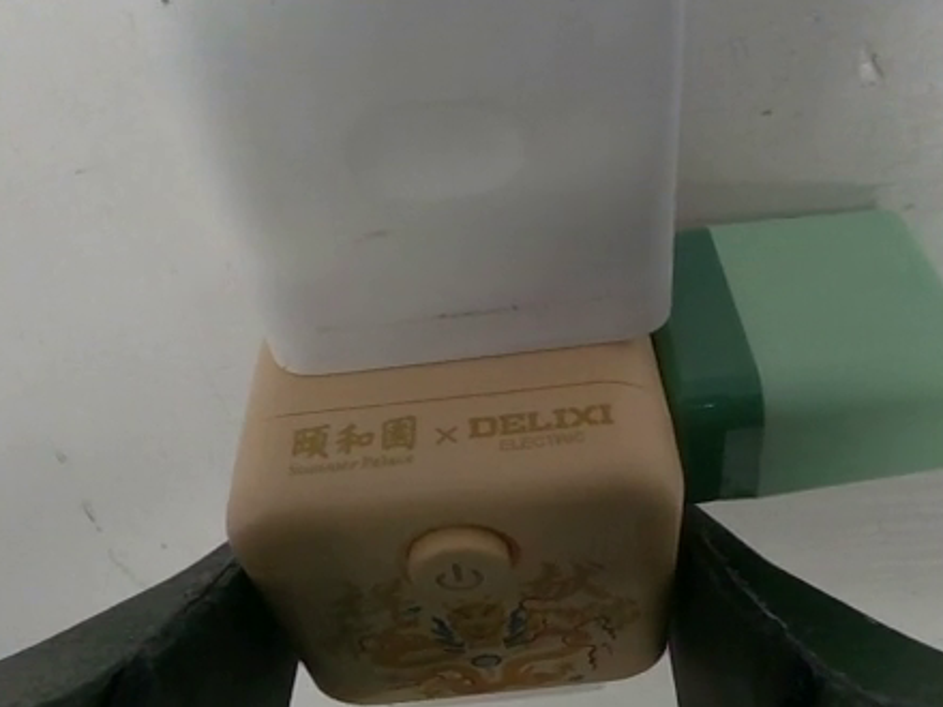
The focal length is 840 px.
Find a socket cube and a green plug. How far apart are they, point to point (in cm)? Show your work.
Socket cube: pixel (453, 519), depth ≈ 10.0 cm
Green plug: pixel (826, 356), depth ≈ 11.2 cm
Offset across the image ≈ 5.2 cm
Depth offset = 11.2 − 10.0 = 1.2 cm
Straight-line distance = √(offset across the image² + depth offset²) = √(5.2² + 1.2²) = 5.3 cm
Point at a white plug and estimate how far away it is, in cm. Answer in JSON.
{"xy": [436, 108], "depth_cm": 8.4}
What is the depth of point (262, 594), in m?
0.110
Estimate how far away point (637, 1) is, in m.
0.079
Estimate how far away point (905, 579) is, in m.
0.180
